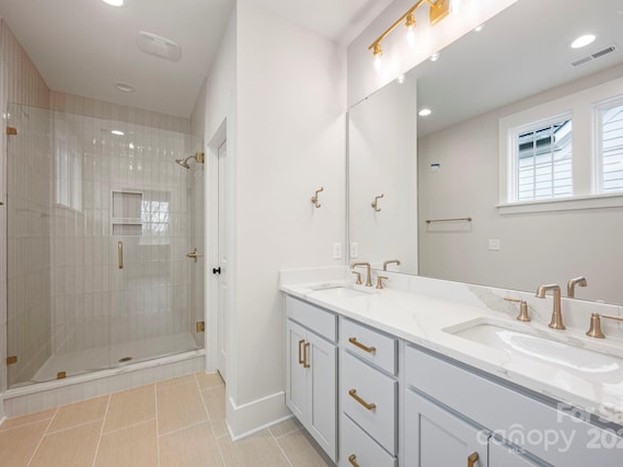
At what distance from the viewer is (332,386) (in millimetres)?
1350

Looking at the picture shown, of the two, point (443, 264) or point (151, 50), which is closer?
point (443, 264)

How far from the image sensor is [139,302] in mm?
2858

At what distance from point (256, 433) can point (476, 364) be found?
153cm

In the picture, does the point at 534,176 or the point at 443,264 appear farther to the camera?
the point at 443,264

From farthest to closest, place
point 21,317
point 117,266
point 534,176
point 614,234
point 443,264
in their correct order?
point 117,266 → point 21,317 → point 443,264 → point 534,176 → point 614,234

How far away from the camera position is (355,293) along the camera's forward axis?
5.89 ft

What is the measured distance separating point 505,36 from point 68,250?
364 cm

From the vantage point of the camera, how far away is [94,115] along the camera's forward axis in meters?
3.10

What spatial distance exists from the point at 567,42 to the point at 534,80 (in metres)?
0.14

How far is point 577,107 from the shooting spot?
1.00m

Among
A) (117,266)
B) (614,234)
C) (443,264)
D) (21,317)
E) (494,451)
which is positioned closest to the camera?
(494,451)

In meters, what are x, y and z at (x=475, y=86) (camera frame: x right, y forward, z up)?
(0.85, 1.36, 0.76)

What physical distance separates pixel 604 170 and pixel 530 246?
362mm

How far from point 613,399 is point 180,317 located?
10.7 ft

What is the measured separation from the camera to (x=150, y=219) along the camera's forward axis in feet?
9.36

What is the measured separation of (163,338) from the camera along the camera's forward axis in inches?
114

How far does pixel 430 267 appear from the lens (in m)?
1.53

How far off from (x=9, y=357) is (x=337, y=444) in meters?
2.35

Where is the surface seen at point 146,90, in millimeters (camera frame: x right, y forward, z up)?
(-1730, 2891, 1508)

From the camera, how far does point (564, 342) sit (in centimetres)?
89

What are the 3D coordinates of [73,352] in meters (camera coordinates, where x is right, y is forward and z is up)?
(-2.25, 2.64, -1.13)

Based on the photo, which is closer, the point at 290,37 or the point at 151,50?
the point at 290,37
